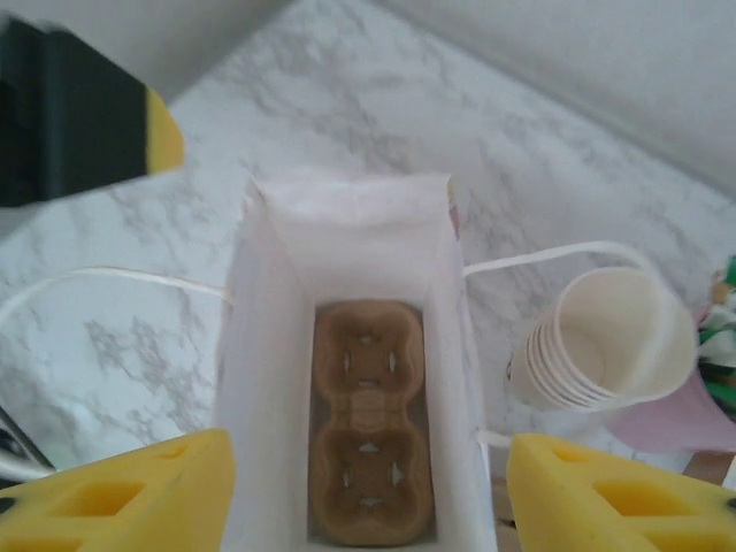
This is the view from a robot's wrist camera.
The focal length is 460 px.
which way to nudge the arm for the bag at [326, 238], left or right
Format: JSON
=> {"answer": "left"}
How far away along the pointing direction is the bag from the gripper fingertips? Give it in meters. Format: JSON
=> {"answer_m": 0.223}
